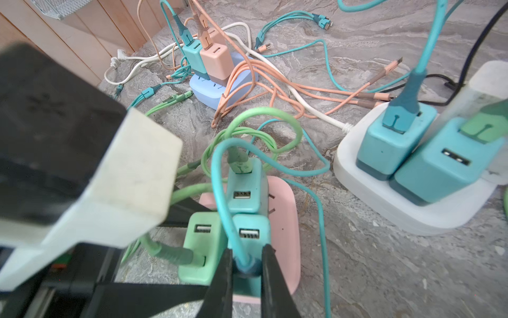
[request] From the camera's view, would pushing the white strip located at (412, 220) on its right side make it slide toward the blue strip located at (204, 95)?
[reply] yes
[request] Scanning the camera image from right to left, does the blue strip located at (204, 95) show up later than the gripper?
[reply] yes
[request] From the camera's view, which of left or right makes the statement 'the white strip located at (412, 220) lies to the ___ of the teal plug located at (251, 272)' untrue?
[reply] left
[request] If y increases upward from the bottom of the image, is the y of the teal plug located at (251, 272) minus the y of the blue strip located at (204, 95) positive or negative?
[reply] negative
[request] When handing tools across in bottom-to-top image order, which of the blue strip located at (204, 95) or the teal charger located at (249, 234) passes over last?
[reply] the blue strip
